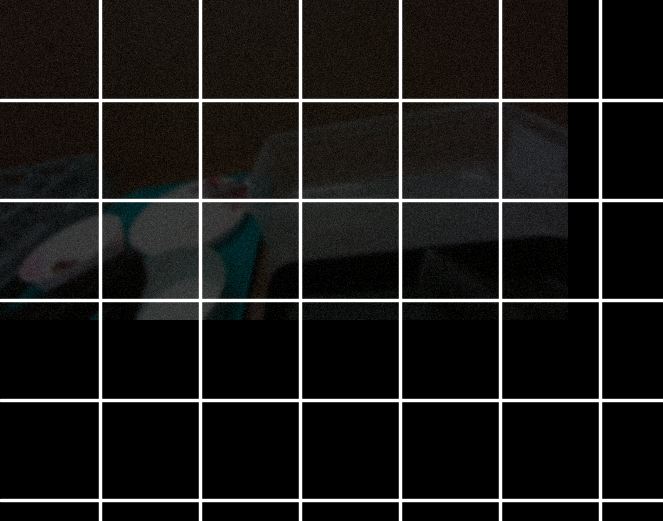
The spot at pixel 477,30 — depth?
0.500 metres

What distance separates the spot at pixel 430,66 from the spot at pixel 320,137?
0.291 metres

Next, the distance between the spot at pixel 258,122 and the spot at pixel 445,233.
0.422 metres

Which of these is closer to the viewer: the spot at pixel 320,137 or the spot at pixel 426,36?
the spot at pixel 320,137

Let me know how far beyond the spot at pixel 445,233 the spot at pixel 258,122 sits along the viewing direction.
0.338 metres

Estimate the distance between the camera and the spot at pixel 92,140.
0.671 metres

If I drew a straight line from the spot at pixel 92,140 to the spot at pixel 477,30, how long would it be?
0.826 metres

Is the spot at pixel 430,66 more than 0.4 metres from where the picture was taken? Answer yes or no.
yes

